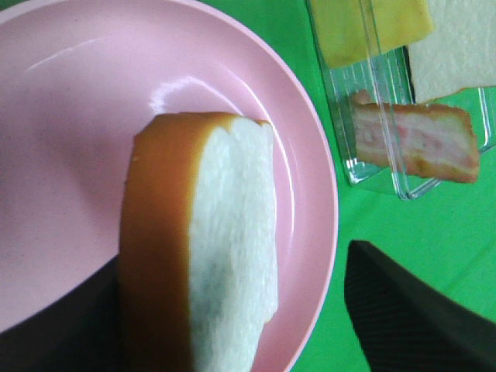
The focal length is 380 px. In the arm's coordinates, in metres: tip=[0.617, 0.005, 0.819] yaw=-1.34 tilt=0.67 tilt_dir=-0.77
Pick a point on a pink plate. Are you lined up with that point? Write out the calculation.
Pink plate: pixel (90, 67)
Spot straight below the gripper: (149, 229)
Offset right in the picture ≈ -0.029 m
Offset up in the picture ≈ 0.075 m
Picture right, in the arm's axes = (cos(yaw), sin(yaw)) = (cos(-1.34), sin(-1.34)) = (0.229, -0.973)
Picture up, in the arm's axes = (-sin(yaw), cos(yaw)) = (0.973, 0.229)
Move = offset right × picture right + offset up × picture up = -0.029 × (0.229, -0.973) + 0.075 × (0.973, 0.229) = (0.066, 0.045) m
Goal = tip + move = (0.617, 0.005) + (0.066, 0.045) = (0.683, 0.050) m
Length of the move = √(0.066² + 0.045²) = 0.080 m
Lined up (within 0.02 m)? 0.080 ≥ 0.02, so no
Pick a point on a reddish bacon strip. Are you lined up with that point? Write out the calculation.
Reddish bacon strip: pixel (438, 139)
Spot straight below the gripper: (149, 229)
Offset right in the picture ≈ 0.134 m
Offset up in the picture ≈ 0.048 m
Picture right, in the arm's axes = (cos(yaw), sin(yaw)) = (cos(-1.34), sin(-1.34)) = (0.229, -0.973)
Picture up, in the arm's axes = (-sin(yaw), cos(yaw)) = (0.973, 0.229)
Move = offset right × picture right + offset up × picture up = 0.134 × (0.229, -0.973) + 0.048 × (0.973, 0.229) = (0.077, -0.119) m
Goal = tip + move = (0.617, 0.005) + (0.077, -0.119) = (0.694, -0.114) m
Length of the move = √(0.077² + (-0.119)²) = 0.142 m
Lined up (within 0.02 m)? 0.142 ≥ 0.02, so no
